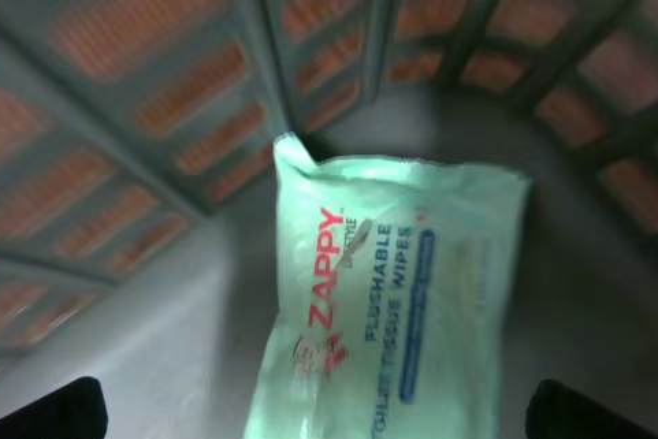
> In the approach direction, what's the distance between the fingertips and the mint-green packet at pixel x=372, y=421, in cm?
2.3 cm
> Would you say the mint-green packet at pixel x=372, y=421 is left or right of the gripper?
Right
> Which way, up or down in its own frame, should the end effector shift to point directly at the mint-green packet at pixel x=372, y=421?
Down
